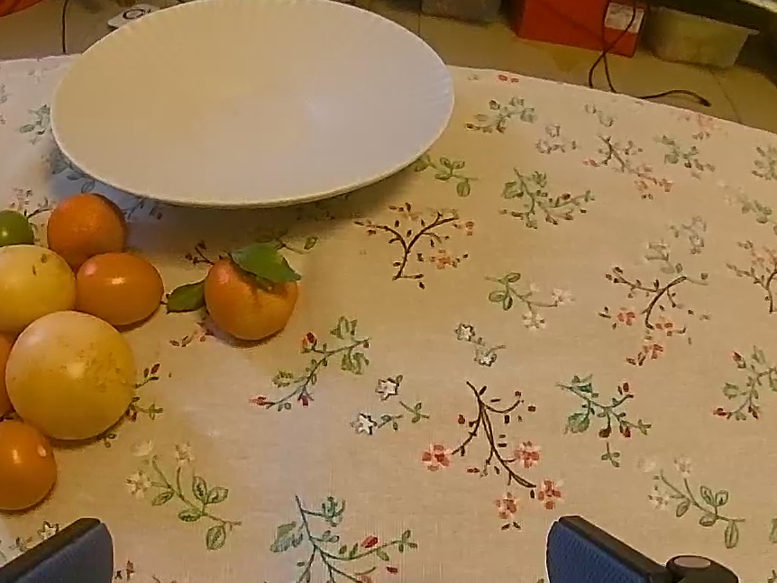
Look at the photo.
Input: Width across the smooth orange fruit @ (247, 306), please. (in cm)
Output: 2.6 centimetres or so.
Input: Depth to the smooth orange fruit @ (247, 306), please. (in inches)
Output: I'd say 10.5 inches.
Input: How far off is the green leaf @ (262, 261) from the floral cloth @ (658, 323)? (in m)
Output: Around 0.183 metres, point to point.
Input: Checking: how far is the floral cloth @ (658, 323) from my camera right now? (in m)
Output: About 0.287 metres from the camera.
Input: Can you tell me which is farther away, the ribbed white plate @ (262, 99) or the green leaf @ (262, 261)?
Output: The ribbed white plate, I'd say.
